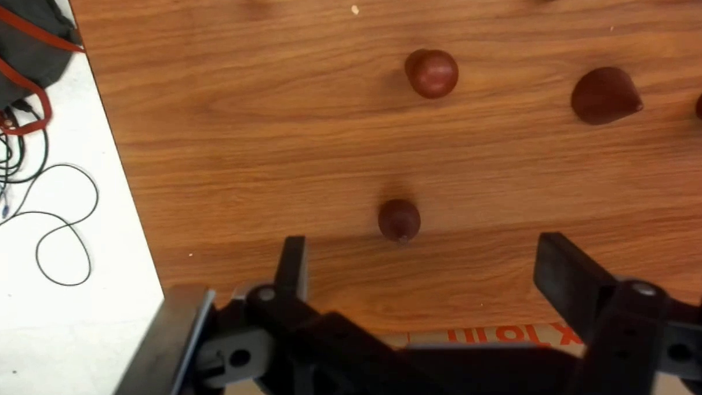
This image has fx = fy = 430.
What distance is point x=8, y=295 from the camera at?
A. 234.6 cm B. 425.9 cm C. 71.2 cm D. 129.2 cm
D
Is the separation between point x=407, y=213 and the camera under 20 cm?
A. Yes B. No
B
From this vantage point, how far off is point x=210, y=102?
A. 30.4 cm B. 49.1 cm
A
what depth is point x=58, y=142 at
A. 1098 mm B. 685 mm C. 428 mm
A
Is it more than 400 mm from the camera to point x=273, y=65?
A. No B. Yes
A
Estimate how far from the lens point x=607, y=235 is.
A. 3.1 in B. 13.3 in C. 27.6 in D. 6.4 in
B
